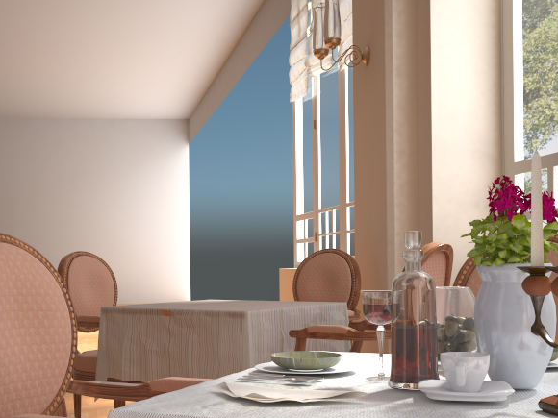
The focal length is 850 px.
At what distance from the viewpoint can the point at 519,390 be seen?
1215 millimetres

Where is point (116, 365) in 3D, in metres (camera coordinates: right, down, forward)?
(-0.69, 0.67, 3.55)

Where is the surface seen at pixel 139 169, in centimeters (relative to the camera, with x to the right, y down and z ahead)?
(-303, -86, 1837)

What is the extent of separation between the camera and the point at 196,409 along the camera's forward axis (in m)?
1.05

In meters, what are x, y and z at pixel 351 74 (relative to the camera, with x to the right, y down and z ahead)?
(0.54, -1.02, 6.68)

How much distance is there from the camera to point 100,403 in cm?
514

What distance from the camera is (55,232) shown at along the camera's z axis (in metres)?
17.9

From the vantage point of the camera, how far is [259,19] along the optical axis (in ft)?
35.3

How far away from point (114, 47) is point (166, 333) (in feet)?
31.5

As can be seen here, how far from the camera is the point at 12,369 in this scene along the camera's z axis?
1553 mm

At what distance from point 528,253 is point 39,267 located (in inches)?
38.3

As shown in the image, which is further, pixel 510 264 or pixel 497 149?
pixel 497 149

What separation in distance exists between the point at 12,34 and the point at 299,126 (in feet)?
17.0

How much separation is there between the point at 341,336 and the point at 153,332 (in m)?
0.80

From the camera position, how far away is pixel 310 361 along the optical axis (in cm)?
136

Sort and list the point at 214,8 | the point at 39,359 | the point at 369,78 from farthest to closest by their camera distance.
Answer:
1. the point at 214,8
2. the point at 369,78
3. the point at 39,359

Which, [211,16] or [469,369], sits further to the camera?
[211,16]

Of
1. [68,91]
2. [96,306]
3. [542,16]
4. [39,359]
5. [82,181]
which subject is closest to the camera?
[39,359]

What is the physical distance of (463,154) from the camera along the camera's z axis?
4218 millimetres

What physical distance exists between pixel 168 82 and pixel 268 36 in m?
4.98

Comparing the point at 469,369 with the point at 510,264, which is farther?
the point at 510,264

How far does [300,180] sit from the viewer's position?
826cm

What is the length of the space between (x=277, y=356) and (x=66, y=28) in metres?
10.6
